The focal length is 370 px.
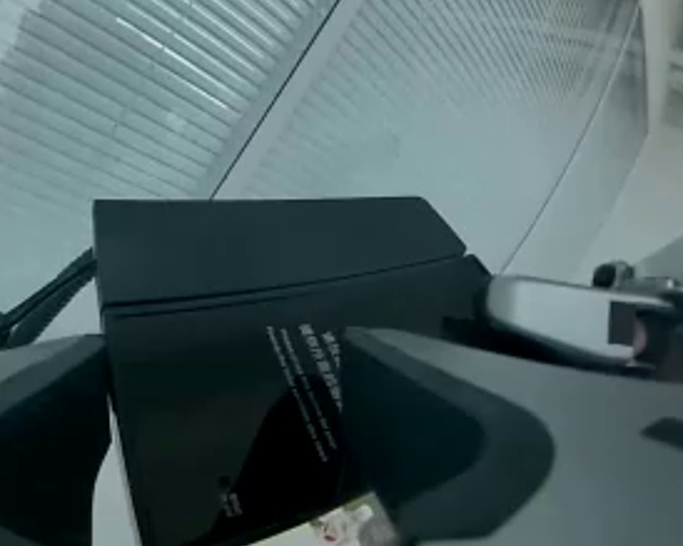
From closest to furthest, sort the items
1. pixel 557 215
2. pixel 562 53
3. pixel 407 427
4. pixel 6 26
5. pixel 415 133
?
pixel 407 427 < pixel 6 26 < pixel 415 133 < pixel 562 53 < pixel 557 215

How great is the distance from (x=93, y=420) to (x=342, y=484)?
0.232 feet

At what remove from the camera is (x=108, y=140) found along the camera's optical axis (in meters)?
0.40

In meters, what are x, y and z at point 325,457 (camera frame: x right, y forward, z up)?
(-0.003, 0.113, -0.054)

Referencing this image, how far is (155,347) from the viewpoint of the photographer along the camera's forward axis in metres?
0.10

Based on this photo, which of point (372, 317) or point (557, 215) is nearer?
point (372, 317)

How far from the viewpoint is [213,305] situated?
112 millimetres

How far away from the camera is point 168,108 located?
0.42m

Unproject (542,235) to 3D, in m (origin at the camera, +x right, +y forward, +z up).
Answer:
(0.739, 1.411, 0.105)

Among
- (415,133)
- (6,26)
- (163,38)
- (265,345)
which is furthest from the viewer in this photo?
(415,133)

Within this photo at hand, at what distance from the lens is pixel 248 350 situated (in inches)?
4.45

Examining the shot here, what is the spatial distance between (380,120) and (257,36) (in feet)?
0.93

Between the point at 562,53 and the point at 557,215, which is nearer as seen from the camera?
the point at 562,53

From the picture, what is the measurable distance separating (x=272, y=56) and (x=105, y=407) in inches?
19.76

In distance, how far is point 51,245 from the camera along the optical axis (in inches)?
17.20

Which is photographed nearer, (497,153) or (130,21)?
(130,21)

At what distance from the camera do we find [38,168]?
1.194 ft

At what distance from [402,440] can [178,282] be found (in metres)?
0.07

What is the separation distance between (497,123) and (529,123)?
0.18 metres

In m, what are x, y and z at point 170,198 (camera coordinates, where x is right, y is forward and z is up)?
(-0.247, 0.506, 0.102)

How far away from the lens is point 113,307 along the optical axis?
9.9 centimetres

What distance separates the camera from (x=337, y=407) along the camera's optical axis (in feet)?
0.40

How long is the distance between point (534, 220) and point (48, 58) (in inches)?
58.51
